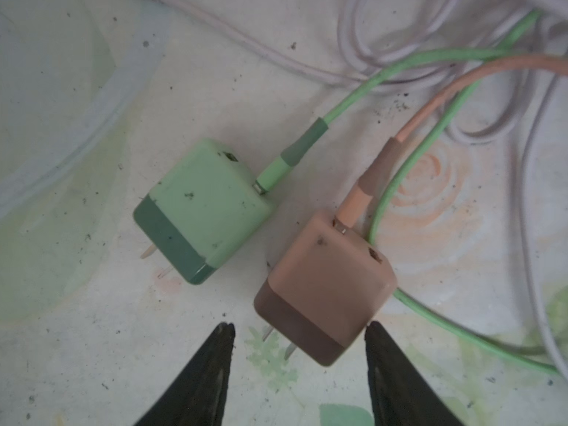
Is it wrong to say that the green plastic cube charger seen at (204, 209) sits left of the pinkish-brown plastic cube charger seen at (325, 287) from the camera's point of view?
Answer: no
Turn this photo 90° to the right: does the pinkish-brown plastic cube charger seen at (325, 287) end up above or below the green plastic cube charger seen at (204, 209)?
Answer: below
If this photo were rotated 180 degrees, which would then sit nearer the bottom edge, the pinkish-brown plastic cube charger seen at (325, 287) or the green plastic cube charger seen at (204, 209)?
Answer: the green plastic cube charger
